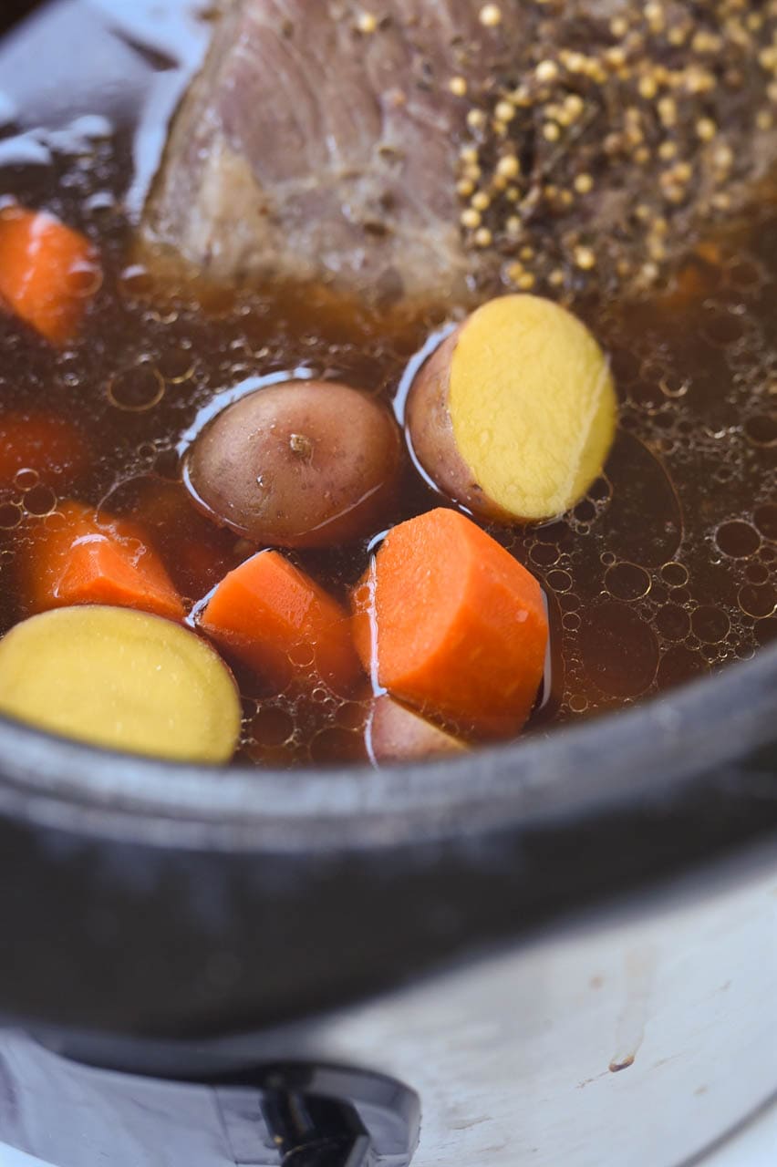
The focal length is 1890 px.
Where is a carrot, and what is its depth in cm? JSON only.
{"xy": [451, 624], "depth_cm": 32.6}
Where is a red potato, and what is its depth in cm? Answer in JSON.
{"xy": [514, 409], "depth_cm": 36.2}
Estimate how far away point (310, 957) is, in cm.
23.8
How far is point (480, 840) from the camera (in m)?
0.240
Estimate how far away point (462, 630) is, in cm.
32.6
